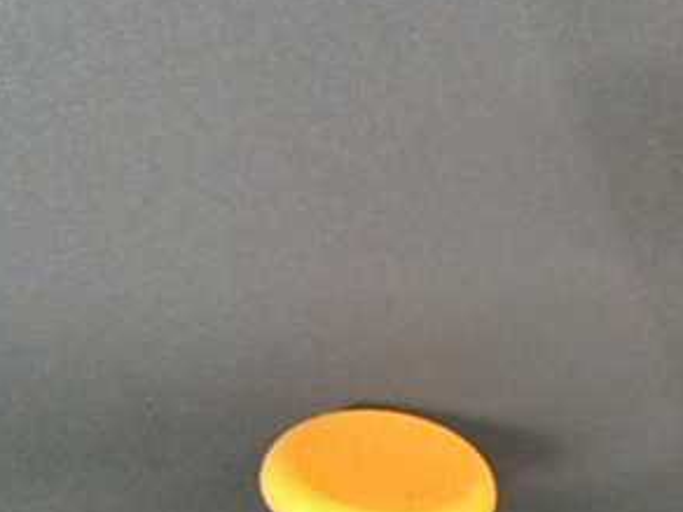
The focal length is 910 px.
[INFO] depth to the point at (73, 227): 6.5 in
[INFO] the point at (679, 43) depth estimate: 5.8 in
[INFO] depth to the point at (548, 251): 6.2 in
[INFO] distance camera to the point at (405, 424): 6.3 in
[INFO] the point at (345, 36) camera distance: 6.0 in
